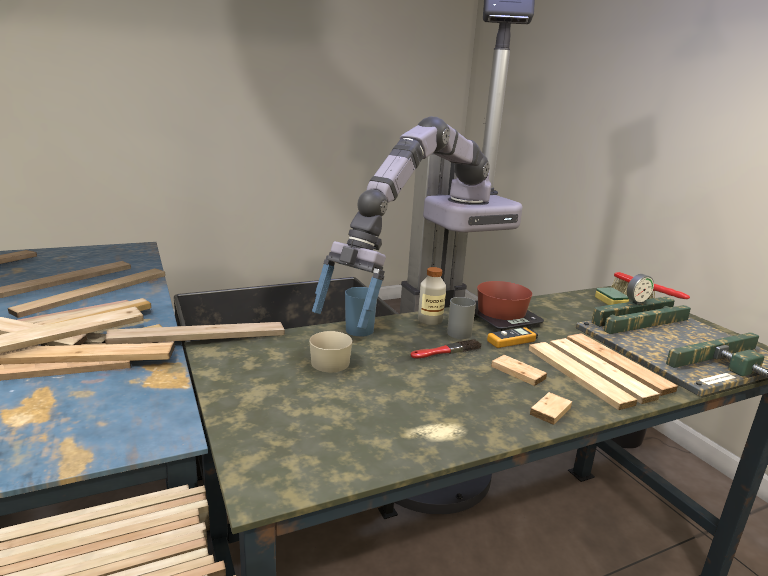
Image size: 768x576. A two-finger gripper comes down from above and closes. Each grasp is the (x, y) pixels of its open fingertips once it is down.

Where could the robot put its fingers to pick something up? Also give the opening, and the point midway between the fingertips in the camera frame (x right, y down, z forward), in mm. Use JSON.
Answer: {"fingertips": [[534, 401], [573, 416]], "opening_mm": 86, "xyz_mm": [359, 256, 1146]}

